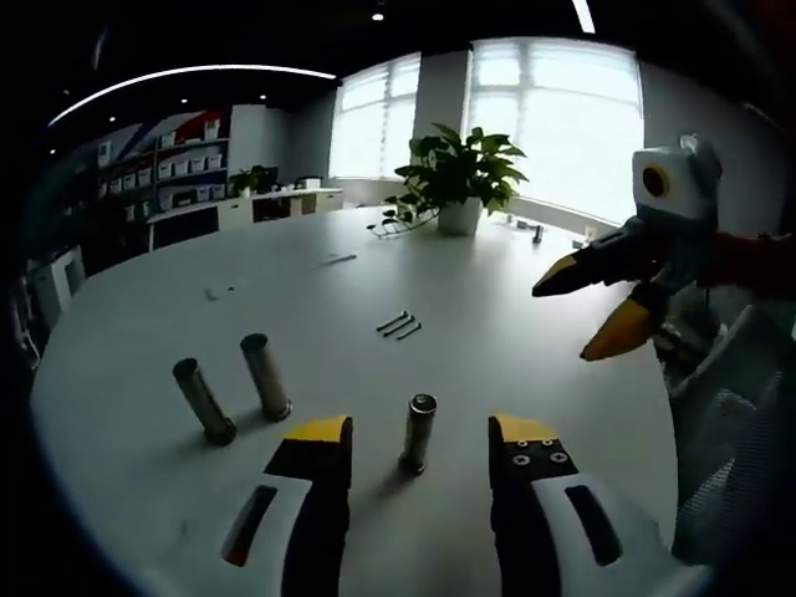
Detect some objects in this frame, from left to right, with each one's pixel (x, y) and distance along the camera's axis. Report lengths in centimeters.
- metal cylinder: [219, 429], 12.8 cm
- white cabinet: [235, 213], 217.8 cm
- green potted plant: [243, 183], 251.6 cm
- metal cylinder: [275, 404], 16.0 cm
- white cabinet: [326, 202], 317.4 cm
- metal cylinder: [422, 407], 12.0 cm
- green potted plant: [450, 178], 70.4 cm

